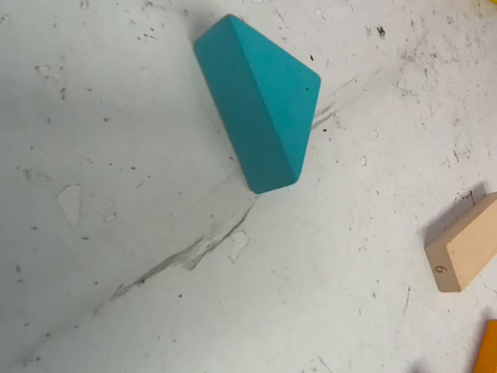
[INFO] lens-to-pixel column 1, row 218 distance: 15 cm
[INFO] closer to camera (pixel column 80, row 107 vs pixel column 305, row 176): Pixel column 80, row 107
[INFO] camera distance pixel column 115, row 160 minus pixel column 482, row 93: -12 cm
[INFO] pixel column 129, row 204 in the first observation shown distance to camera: 17 cm
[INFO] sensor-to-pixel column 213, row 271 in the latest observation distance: 18 cm
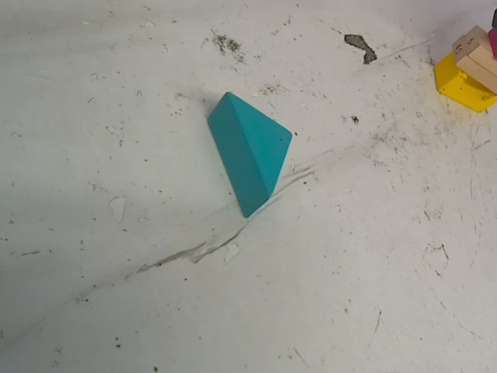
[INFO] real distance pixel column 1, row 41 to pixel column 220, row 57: 11 cm
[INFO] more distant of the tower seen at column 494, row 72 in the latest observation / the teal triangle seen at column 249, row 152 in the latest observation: The tower
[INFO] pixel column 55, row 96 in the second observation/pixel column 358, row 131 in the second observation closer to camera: Pixel column 55, row 96 in the second observation
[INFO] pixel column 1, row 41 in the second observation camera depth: 25 cm
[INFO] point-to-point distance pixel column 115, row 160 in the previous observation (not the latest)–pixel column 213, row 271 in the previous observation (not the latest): 5 cm
